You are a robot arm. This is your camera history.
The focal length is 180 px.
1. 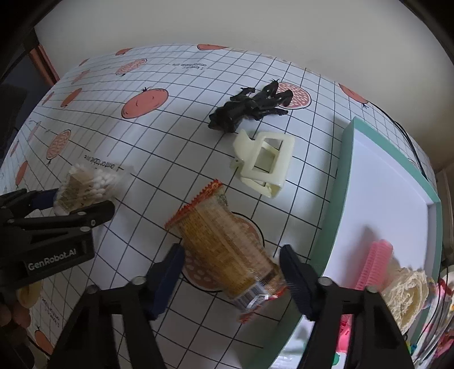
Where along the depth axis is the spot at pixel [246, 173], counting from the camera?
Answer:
Roughly 0.129 meters from the viewpoint.
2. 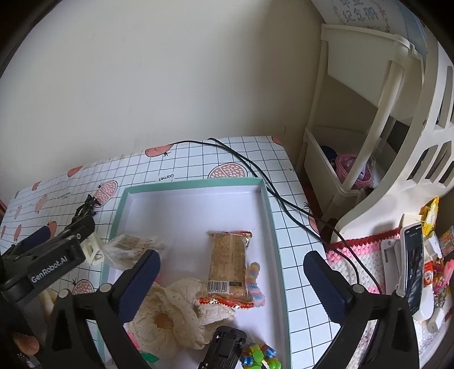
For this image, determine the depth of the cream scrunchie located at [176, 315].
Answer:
The camera is 0.131 meters from the cream scrunchie located at [176, 315].
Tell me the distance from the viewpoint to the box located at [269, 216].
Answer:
Its depth is about 0.231 meters.
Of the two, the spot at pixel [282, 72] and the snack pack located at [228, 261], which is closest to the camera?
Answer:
Looks like the snack pack located at [228, 261].
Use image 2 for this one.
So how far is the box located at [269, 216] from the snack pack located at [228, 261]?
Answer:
I'd say 0.085 meters.
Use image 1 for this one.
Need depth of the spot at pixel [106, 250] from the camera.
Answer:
About 0.129 meters from the camera.
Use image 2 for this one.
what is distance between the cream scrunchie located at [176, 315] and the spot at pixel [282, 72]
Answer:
Approximately 0.438 meters.
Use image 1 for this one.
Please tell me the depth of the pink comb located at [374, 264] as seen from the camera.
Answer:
It's 0.106 meters away.
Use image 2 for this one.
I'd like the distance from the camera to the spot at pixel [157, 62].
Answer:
Around 0.244 meters.
